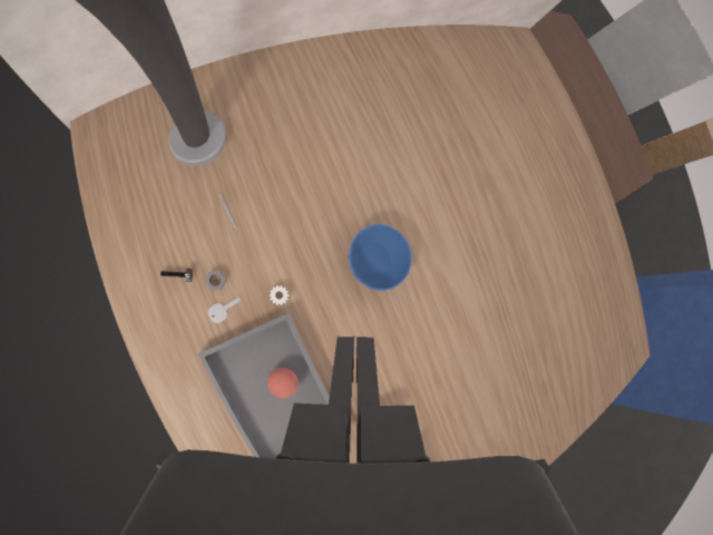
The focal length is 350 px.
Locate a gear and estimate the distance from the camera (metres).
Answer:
(284, 294), 0.482 metres

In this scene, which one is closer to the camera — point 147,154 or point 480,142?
point 147,154

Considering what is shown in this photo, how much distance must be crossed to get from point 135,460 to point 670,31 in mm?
3525

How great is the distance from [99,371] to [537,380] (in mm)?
1519

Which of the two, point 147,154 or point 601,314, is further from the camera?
point 601,314

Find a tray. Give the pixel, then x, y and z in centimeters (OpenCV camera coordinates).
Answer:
(250, 376), at (-15.3, 15.6, 46.9)

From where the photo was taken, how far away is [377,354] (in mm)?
525

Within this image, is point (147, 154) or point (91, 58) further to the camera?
point (147, 154)

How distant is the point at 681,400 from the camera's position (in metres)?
1.250

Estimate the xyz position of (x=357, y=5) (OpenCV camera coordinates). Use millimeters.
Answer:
(1, -455, 488)

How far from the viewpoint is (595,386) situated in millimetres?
661

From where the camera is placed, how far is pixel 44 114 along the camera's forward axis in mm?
1097

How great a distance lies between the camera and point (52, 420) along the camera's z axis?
1.019 m

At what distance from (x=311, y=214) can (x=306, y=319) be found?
156 millimetres

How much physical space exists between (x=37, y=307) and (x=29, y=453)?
72.2 centimetres

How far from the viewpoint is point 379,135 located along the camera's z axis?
1.836 feet

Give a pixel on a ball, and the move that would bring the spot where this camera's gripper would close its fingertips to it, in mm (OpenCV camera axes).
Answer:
(282, 382), offset (-98, 113, 269)

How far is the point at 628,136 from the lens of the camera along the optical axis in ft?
3.237

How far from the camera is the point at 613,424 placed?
1.864 metres

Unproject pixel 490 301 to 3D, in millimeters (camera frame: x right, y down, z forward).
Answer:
(239, 61, 590)

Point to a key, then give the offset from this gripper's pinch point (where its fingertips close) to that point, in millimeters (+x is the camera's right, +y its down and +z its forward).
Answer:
[221, 311], offset (-191, 22, 295)

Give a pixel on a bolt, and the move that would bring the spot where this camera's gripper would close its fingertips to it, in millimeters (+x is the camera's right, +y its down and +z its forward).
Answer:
(178, 274), offset (-248, -30, 274)

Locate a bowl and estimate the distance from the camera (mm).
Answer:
(380, 258), 536 mm
